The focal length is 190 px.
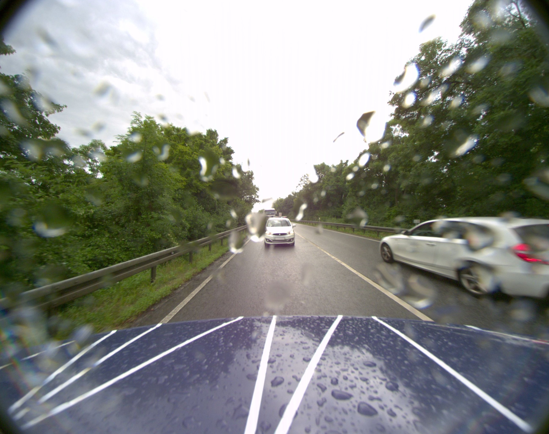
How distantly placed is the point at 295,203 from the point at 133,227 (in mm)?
63842

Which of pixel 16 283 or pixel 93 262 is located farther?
pixel 93 262

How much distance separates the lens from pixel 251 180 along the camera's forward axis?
1419 inches

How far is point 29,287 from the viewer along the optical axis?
307 centimetres

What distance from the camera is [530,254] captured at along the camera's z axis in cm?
278

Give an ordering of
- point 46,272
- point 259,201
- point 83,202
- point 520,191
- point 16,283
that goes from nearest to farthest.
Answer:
1. point 16,283
2. point 46,272
3. point 83,202
4. point 520,191
5. point 259,201

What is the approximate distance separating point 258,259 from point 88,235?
5.31 m

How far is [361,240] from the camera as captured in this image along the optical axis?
12593 millimetres

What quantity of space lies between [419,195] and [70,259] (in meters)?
18.1

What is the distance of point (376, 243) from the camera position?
1088 centimetres

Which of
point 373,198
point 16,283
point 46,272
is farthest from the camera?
point 373,198

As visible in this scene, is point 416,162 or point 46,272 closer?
point 46,272

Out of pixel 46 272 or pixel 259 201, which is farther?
pixel 259 201

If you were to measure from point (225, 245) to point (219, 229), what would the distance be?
448 centimetres

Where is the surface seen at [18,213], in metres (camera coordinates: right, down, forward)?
(-4.26, -0.10, 3.20)

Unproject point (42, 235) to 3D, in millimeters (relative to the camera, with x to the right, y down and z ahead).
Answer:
(-4284, 295, 3546)

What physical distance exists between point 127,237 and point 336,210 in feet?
95.2

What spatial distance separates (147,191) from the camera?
6.72 metres

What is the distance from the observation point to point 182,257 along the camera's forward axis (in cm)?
564

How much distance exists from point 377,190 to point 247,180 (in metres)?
25.8

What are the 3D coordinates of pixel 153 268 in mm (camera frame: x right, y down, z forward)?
(-2741, 1099, 4311)

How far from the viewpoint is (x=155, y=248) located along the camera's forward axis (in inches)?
263

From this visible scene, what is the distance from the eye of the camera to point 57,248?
156 inches
